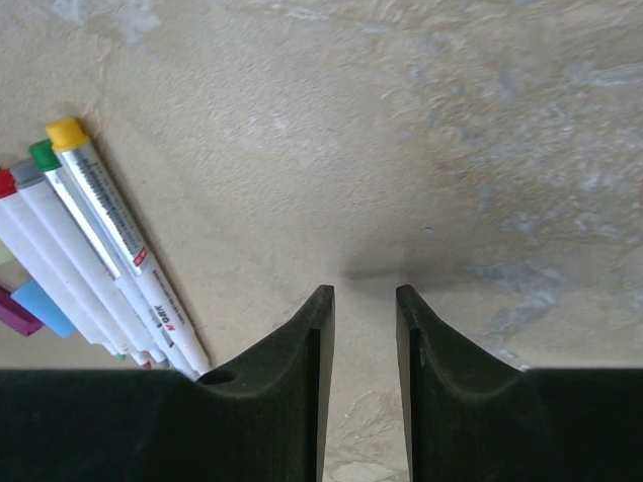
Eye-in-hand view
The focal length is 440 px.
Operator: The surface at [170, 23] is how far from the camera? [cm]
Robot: 11.9 cm
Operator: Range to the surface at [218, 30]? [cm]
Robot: 11.6 cm
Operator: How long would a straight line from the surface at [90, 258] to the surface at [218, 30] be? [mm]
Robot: 106 mm
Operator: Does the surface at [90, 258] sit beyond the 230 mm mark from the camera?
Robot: no
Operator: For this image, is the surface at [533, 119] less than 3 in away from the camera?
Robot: no
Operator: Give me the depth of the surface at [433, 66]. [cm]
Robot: 10.4 cm
